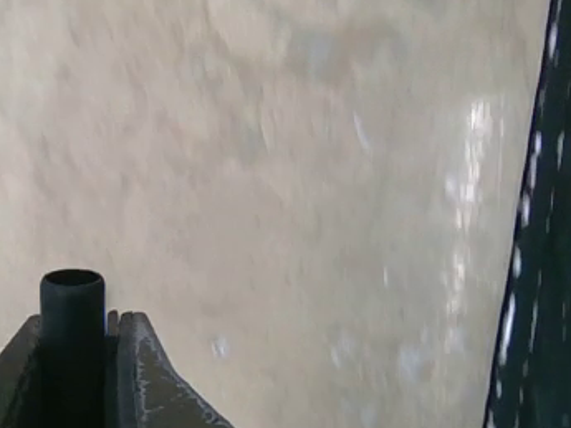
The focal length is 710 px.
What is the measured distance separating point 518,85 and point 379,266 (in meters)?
0.091

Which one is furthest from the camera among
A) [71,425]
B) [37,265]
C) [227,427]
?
[37,265]

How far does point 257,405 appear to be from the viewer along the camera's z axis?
269 millimetres

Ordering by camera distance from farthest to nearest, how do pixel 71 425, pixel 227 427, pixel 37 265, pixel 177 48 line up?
pixel 177 48
pixel 37 265
pixel 71 425
pixel 227 427

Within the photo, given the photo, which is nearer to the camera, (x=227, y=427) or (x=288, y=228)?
(x=227, y=427)

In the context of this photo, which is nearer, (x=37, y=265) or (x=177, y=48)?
(x=37, y=265)

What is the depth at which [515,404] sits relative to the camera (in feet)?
0.909

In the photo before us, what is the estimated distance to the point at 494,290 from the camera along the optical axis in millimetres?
286

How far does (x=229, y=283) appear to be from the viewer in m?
0.276

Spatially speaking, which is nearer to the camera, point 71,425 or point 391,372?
point 71,425

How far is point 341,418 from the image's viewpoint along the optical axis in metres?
0.271

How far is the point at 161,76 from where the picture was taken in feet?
0.946

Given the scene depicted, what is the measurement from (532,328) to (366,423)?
0.228 feet

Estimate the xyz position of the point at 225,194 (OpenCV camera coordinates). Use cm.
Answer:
(-2.4, -0.8, 28.2)

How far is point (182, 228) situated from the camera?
278 mm

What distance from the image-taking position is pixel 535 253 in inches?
11.34

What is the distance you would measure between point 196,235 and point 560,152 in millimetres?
141

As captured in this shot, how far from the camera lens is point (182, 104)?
28.7cm

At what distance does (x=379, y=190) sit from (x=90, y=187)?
0.113 m

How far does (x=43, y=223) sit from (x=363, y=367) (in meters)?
0.134

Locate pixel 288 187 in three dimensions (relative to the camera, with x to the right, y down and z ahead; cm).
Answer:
(0.0, -1.0, 28.5)

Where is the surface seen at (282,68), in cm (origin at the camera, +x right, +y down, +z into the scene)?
(-0.3, -5.9, 29.4)

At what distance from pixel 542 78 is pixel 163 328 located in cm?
17.6
